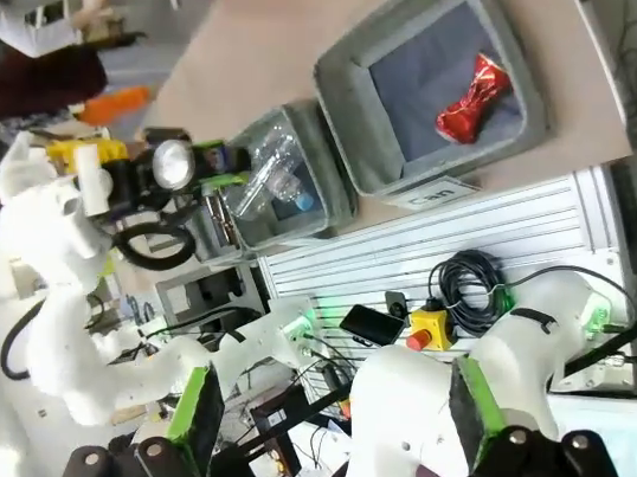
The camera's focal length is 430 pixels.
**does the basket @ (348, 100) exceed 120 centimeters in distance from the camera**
no

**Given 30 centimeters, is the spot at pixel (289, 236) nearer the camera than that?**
no

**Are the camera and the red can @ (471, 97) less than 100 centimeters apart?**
yes

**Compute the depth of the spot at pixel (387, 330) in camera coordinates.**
86.1 centimeters

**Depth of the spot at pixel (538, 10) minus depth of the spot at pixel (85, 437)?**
-459.1 centimeters

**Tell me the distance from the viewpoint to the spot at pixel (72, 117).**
205.9 centimeters

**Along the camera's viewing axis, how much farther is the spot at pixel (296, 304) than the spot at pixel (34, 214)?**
76.0 centimeters

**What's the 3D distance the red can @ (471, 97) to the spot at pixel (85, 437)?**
645.1 centimeters

